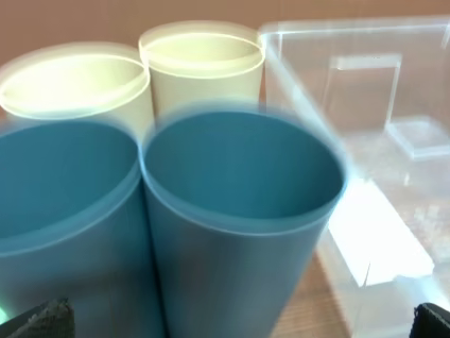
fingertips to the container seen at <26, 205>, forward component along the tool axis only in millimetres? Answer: 95 millimeters
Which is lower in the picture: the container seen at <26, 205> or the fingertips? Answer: the fingertips
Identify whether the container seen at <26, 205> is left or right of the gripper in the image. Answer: left
